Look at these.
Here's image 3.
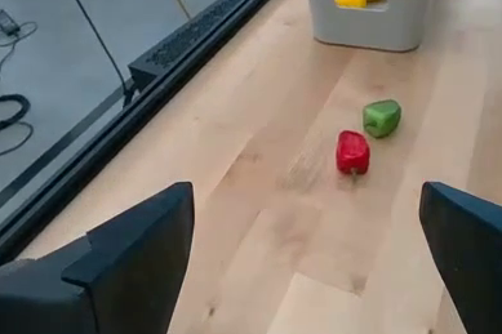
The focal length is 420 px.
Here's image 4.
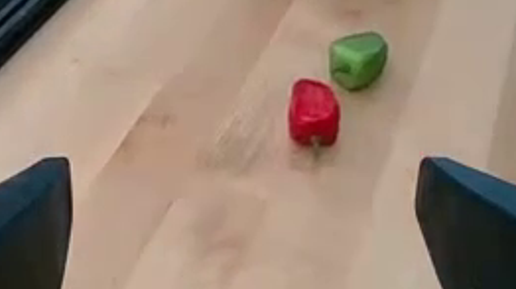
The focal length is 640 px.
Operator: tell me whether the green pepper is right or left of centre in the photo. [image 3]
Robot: right
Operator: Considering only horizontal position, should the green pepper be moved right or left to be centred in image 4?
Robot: left
